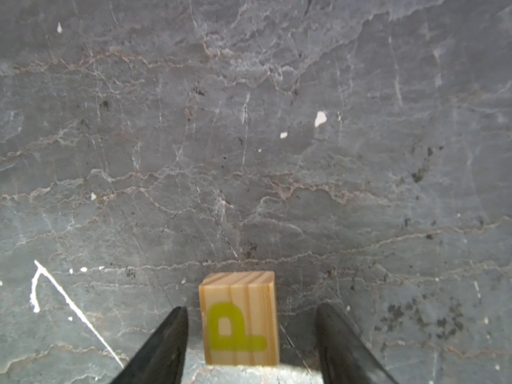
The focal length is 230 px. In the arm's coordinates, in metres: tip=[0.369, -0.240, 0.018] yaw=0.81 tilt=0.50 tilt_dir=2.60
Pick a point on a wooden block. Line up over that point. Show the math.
Wooden block: pixel (237, 294)
Going straight down, the gripper lands at: (251, 321)
Gap right in the picture ≈ -0.005 m
Gap up in the picture ≈ 0.014 m
Picture right, in the arm's axes = (cos(yaw), sin(yaw)) = (cos(0.81), sin(0.81)) = (0.689, 0.724)
Picture up, in the arm's axes = (-sin(yaw), cos(yaw)) = (-0.724, 0.689)
Move = gap right · picture right + gap up · picture up = -0.005 · (0.689, 0.724) + 0.014 · (-0.724, 0.689) = (-0.014, 0.006) m
Goal = tip + move = (0.369, -0.240) + (-0.014, 0.006) = (0.355, -0.234) m
Length of the move = √((-0.014)² + 0.006²) = 0.015 m
Lined up to begin with (within 0.02 m)? 0.015 < 0.02, so yes
